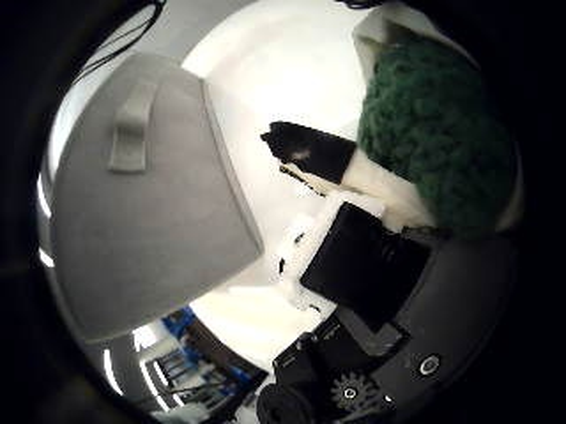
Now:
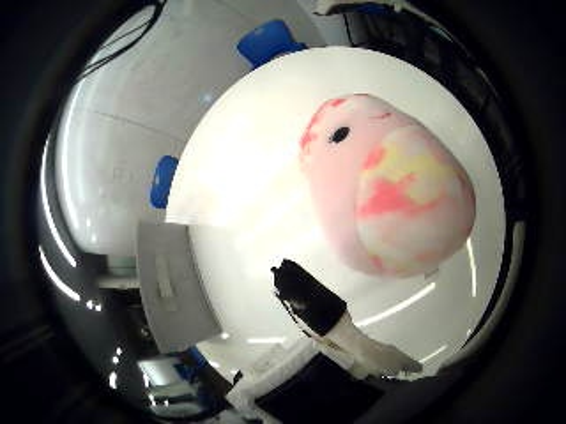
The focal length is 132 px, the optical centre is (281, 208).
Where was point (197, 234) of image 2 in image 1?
[230, 69]
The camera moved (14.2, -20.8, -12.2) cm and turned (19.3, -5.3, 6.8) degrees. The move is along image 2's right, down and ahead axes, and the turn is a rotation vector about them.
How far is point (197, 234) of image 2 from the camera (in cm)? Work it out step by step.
Same point in image 1: (230, 69)
Lens distortion: too large to triangulate
Estimated depth ~ 31.2 cm
